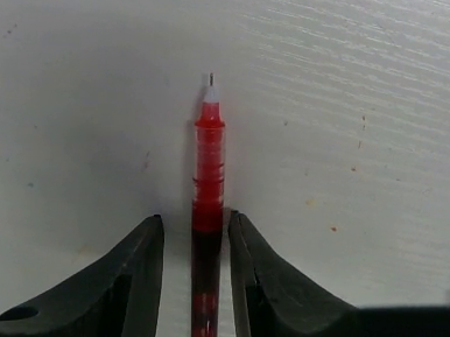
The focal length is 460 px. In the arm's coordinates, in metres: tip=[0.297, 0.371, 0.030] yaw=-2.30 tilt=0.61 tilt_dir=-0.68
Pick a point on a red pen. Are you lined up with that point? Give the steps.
Red pen: at (208, 155)
Going straight down, the gripper lands at: (195, 225)
Offset right in the image ≈ 0.004 m
Offset up in the image ≈ 0.024 m
Image right, in the arm's axes = (cos(yaw), sin(yaw)) = (cos(-2.30), sin(-2.30)) = (-0.666, -0.746)
Image up, in the arm's axes = (-sin(yaw), cos(yaw)) = (0.746, -0.666)
Move = offset right × image right + offset up × image up = 0.004 × (-0.666, -0.746) + 0.024 × (0.746, -0.666) = (0.015, -0.019) m
New position = tip + move = (0.297, 0.371) + (0.015, -0.019) = (0.312, 0.352) m
Distance to move = √(0.015² + (-0.019)²) = 0.024 m
Lined up (within 0.02 m)? 0.024 ≥ 0.02, so no
